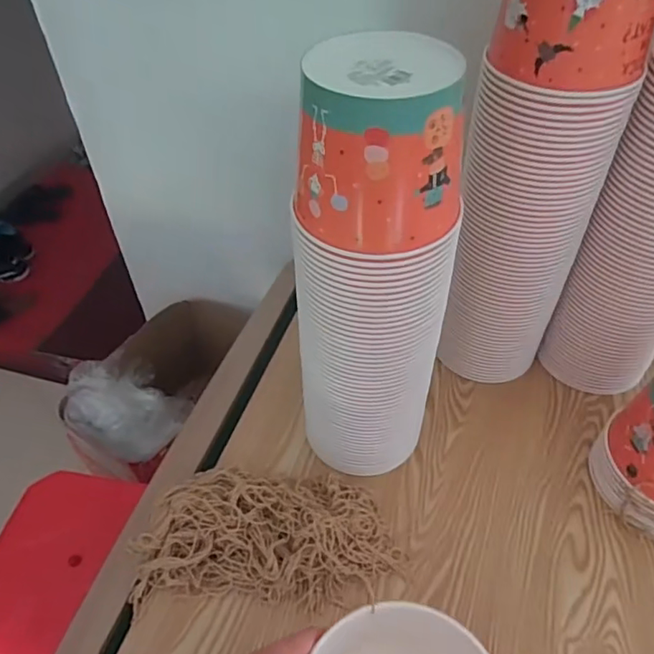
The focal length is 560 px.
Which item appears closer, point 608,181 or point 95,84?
point 608,181

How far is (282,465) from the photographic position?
0.772m

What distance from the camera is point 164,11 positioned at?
41.24 inches

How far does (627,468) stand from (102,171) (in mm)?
1068

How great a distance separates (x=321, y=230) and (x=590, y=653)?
0.548 meters

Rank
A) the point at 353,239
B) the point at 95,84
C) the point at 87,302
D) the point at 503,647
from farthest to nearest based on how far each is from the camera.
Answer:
the point at 87,302, the point at 95,84, the point at 503,647, the point at 353,239

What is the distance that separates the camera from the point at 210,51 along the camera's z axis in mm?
1128

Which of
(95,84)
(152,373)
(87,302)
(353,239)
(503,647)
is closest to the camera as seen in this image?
(353,239)

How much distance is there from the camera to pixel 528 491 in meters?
0.742

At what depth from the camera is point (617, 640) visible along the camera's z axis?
2.029 ft

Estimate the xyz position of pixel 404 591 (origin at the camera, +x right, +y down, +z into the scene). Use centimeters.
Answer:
(9.2, 31.5, 65.9)

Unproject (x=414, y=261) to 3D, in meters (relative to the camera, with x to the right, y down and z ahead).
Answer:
(0.078, -0.059, 0.497)

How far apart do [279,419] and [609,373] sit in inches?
19.47

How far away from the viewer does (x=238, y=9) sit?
1101 mm

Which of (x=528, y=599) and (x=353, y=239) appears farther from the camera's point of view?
(x=528, y=599)

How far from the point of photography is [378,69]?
448 mm

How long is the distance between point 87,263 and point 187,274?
113.9 cm

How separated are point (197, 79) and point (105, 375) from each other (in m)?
0.637

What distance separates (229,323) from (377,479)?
0.791m

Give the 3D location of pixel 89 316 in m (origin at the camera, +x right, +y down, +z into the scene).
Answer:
(-0.920, -0.040, 2.149)

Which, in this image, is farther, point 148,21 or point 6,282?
point 6,282

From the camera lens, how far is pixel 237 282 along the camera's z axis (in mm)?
1402

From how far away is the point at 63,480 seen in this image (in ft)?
3.128
